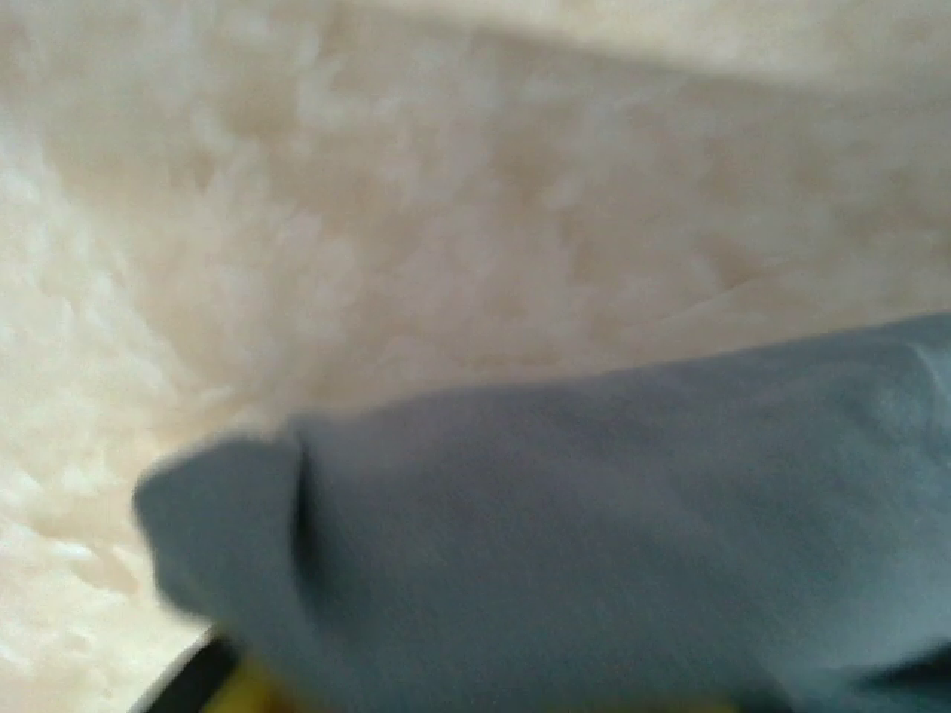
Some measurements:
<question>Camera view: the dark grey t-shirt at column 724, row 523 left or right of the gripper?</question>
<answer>right</answer>
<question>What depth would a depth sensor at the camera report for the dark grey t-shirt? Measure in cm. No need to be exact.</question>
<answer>26</answer>
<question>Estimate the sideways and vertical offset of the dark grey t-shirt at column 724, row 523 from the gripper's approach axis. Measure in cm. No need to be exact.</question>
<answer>right by 11; down by 11</answer>
